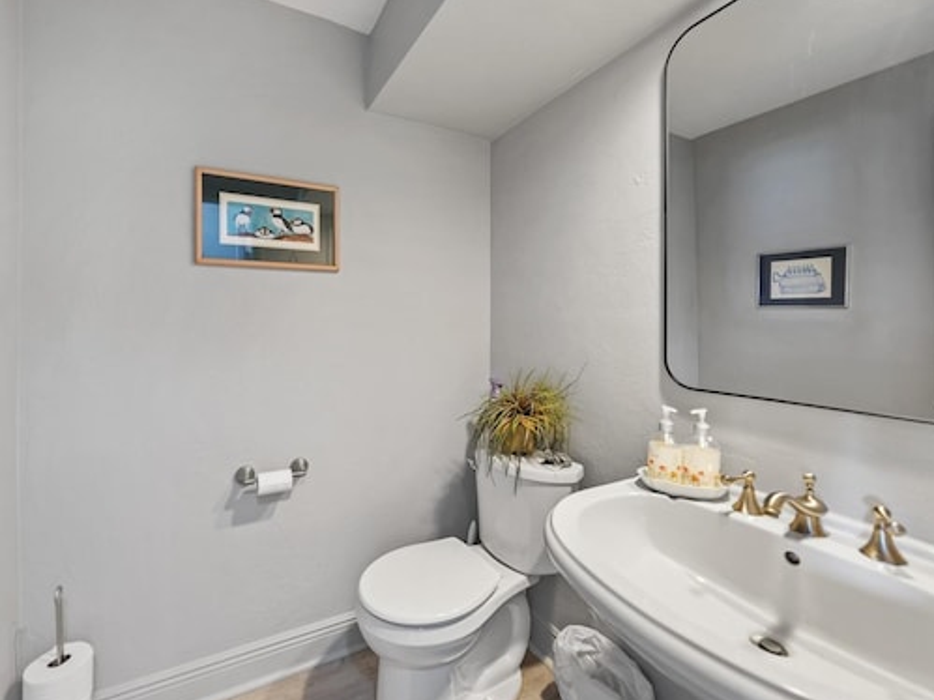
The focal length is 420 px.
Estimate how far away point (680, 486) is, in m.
1.006
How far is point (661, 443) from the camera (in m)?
1.063
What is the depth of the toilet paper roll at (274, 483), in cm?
142.4
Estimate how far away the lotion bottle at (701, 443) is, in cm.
101.7
